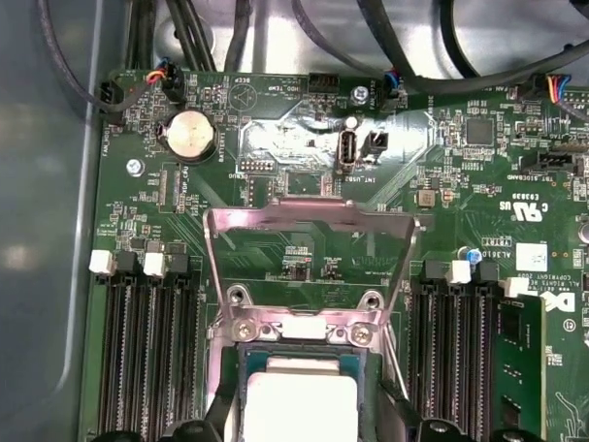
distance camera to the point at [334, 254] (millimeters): 160
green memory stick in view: Yep.
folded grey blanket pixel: No folded grey blanket visible.
